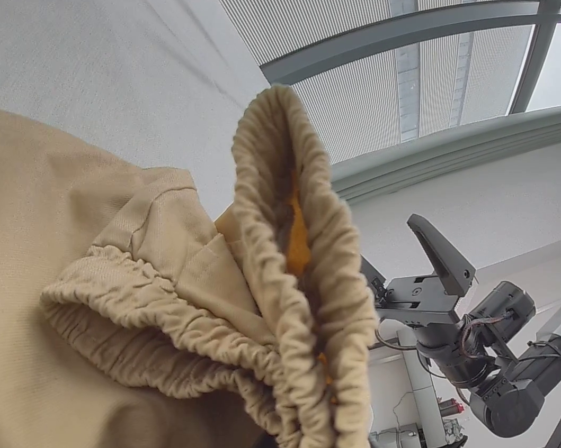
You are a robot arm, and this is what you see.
[request] How far into the scene is the point at column 490, row 347, counting from the camera in mm? Leave out the unit.
[reply] 225
[request] Report the depth value at the point at column 508, row 154. I need it in mm. Leave out the unit.
[reply] 1713
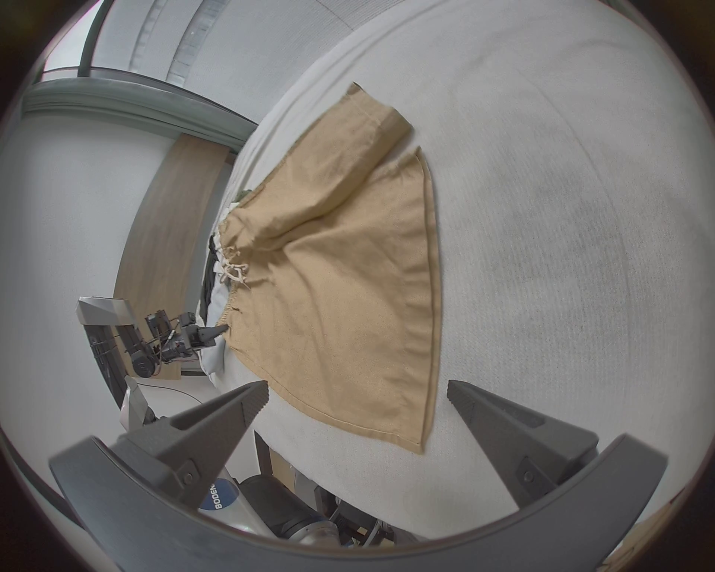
[request] How far into the scene is the point at column 291, row 143, counting from the camera in mm? Leave out the unit.
[reply] 372
[request] Report the depth value at the point at column 335, row 142. I need it in mm. Leave out the unit.
[reply] 242
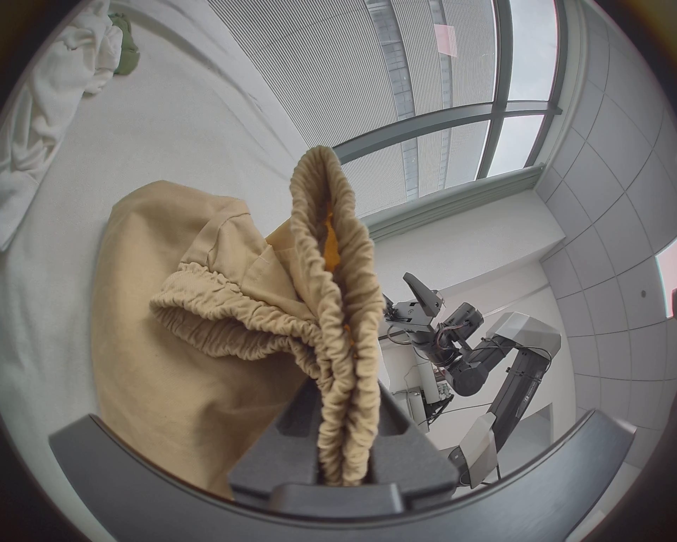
[request] How far into the scene is the point at column 260, row 222, counting from the camera in mm? Leave out the unit.
[reply] 304
[request] Report the depth value at the point at column 495, row 315. I need it in mm. Leave out the unit.
[reply] 1918
